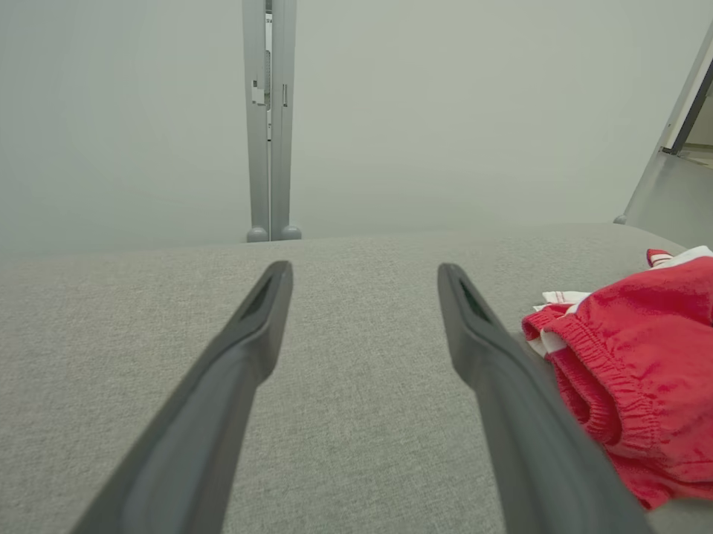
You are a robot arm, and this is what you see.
<question>Can you measure the spot at pixel [655, 470] to the garment at [685, 385]?</question>
<answer>roughly 5.2 cm</answer>
<question>Between the spot at pixel [196, 396] and the spot at pixel [239, 122], how far is it?</question>
<answer>Straight line: 61.9 cm.</answer>
<question>Which would the camera see as farther away: the spot at pixel [239, 122] or the spot at pixel [578, 149]?</question>
<answer>My answer is the spot at pixel [578, 149].</answer>
<question>how far is it the spot at pixel [37, 290] to the spot at pixel [93, 172]</question>
<answer>That's roughly 35.6 cm.</answer>
<question>What is the range offset of the spot at pixel [37, 290] behind the spot at pixel [16, 395]?</question>
<answer>I'd say 8.7 cm.</answer>
<question>i need the depth for the spot at pixel [196, 396]</question>
<answer>6.5 cm.</answer>
